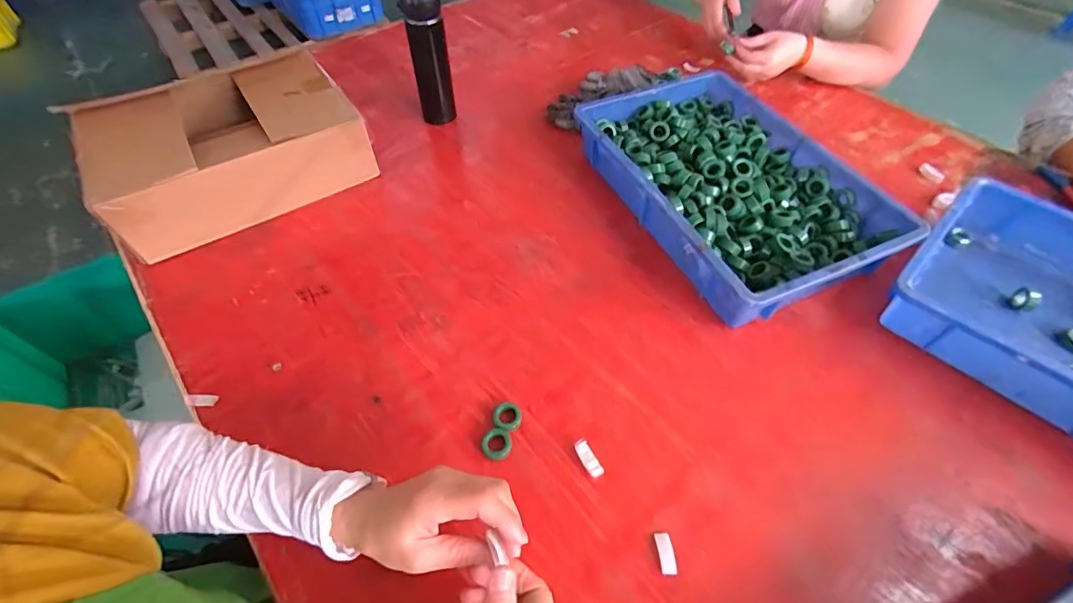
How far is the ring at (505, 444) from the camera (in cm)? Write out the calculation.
Edge pixels: (496, 427), (496, 461)
Physical span ~ 3.5 cm
Span in the image = 461 - 427 = 34 px
Focal length ~ 470 px
Distance = focal length * physical span / span in the image = 470 * 3.5 / 34 = 48.4 cm
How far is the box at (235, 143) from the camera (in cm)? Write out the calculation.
Edge pixels: (83, 201), (355, 106)
Physical span ~ 43.6 cm
Span in the image = sqrt((355 - 83)**2 + (201 - 106)**2) = 288 px
Distance = focal length * physical span / span in the image = 470 * 43.6 / 288 = 71.2 cm
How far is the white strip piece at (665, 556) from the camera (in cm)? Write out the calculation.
Edge pixels: (660, 531), (671, 576)
Physical span ~ 4.2 cm
Span in the image = sqrt((671 - 660)**2 + (576 - 531)**2) = 46 px
Distance = focal length * physical span / span in the image = 470 * 4.2 / 46 = 42.9 cm
